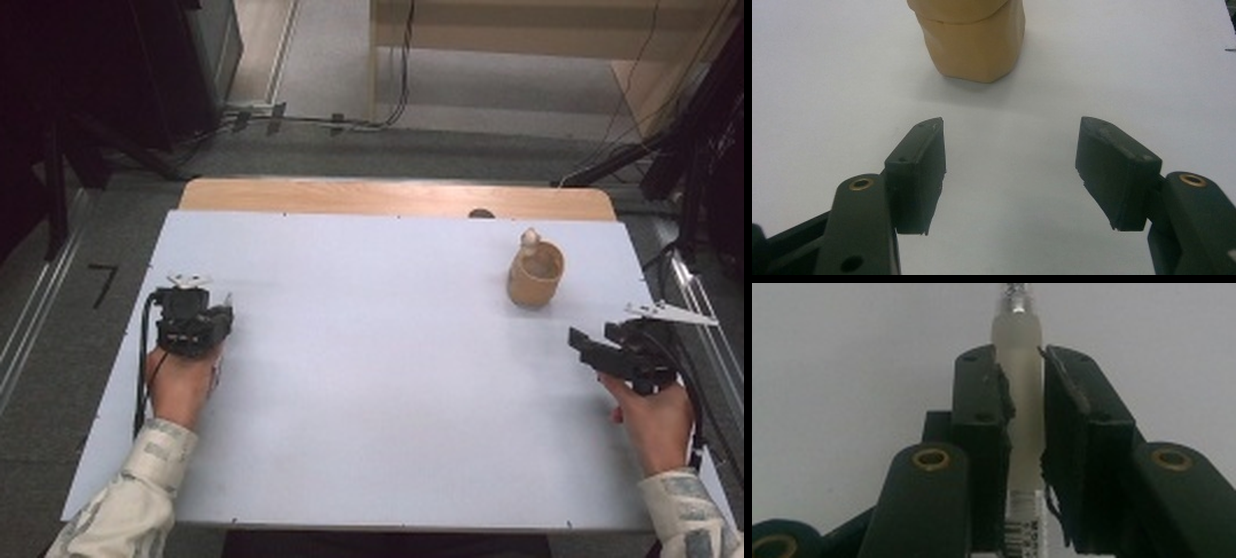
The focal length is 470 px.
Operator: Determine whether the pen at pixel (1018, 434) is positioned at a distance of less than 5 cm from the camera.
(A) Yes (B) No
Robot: (B) No
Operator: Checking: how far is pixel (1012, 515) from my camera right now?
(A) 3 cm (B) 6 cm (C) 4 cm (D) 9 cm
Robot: (D) 9 cm
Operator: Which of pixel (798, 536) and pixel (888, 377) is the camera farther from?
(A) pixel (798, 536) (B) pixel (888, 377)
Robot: (B) pixel (888, 377)
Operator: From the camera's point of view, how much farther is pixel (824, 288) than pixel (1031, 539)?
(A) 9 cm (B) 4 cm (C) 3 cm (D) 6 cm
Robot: (D) 6 cm
